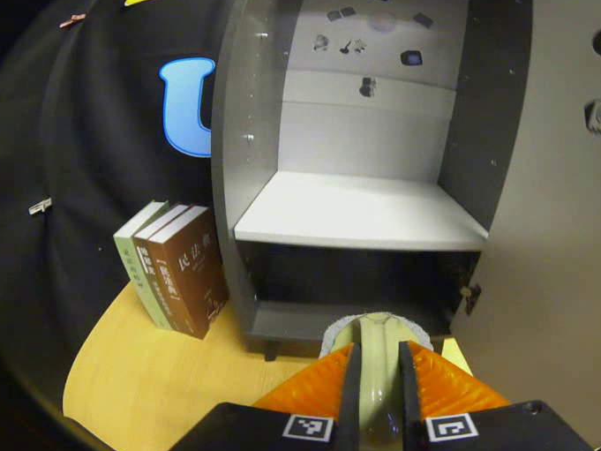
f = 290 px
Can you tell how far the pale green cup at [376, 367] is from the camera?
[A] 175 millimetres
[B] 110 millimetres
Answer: [B] 110 millimetres
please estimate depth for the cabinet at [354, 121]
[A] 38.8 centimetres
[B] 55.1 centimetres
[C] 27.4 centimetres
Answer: [B] 55.1 centimetres
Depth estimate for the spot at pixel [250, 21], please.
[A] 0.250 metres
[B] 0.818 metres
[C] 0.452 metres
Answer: [A] 0.250 metres
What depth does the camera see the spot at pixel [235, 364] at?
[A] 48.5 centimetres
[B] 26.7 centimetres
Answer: [A] 48.5 centimetres
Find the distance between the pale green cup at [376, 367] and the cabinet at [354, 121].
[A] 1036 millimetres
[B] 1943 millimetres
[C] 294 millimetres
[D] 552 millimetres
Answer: [D] 552 millimetres
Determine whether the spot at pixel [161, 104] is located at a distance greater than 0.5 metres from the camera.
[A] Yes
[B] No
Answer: [A] Yes
